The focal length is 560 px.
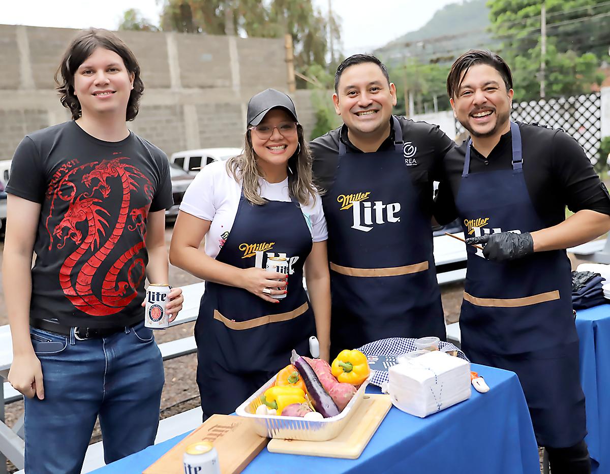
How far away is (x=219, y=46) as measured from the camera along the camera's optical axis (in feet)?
57.7

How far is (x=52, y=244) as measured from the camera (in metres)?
1.79

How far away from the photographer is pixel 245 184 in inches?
85.7

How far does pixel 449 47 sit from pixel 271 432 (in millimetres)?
31362

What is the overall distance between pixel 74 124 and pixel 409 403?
4.55 feet

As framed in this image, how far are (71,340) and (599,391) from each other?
7.51ft

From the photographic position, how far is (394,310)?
97.7 inches

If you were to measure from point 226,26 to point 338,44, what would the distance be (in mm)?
6296

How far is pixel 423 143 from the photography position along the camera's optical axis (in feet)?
8.43

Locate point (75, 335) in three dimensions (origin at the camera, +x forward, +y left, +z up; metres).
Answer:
(1.80, 0.73, -0.32)

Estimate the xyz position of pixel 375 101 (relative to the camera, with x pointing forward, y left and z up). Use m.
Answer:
(2.40, -0.30, 0.58)

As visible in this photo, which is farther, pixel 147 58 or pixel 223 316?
pixel 147 58

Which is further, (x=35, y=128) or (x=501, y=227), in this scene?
(x=35, y=128)

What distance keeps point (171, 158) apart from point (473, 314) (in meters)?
14.9

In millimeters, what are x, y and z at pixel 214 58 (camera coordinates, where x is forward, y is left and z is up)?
(17500, 2832, 5585)

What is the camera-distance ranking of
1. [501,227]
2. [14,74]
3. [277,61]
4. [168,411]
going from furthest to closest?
[277,61], [14,74], [168,411], [501,227]

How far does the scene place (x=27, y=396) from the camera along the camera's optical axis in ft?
5.73

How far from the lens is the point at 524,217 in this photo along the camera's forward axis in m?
2.24

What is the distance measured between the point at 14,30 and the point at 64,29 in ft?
3.95

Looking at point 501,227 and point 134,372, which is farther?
point 501,227

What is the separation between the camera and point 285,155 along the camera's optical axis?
2.16 m

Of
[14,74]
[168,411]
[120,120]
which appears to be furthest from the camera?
[14,74]

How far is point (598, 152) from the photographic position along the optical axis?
14055 millimetres
